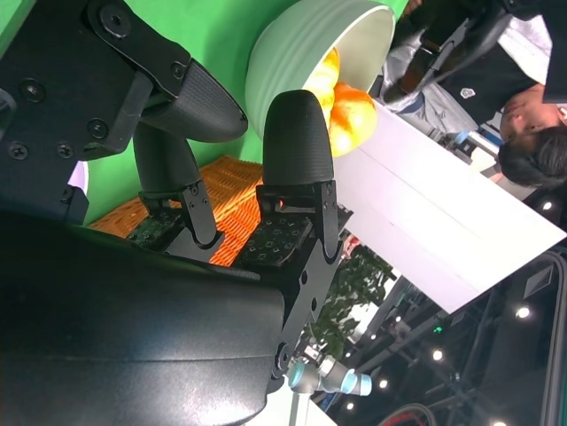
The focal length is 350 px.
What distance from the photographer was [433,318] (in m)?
5.182

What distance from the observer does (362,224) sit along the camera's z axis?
9.723ft

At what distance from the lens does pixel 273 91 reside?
1.080 feet

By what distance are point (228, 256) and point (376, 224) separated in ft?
8.190

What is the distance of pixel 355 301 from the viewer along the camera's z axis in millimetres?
4669

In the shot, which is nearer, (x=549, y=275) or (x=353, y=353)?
(x=549, y=275)

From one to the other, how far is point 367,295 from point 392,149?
270.6cm

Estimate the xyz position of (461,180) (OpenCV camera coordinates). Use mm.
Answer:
(1188, -218, 2350)

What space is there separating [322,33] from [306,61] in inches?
1.10

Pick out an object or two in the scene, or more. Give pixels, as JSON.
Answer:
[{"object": "person", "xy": [518, 98]}]

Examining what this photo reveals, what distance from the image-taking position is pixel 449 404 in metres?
4.207

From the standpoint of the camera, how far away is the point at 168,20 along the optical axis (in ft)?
0.860

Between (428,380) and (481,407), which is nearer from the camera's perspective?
(481,407)

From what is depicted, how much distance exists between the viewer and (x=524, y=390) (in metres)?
3.399

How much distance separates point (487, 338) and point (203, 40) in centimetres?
532.9

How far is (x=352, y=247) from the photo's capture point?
337.5 cm

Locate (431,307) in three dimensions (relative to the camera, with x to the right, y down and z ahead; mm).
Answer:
(2179, 1451, 5221)

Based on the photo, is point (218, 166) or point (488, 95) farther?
point (488, 95)
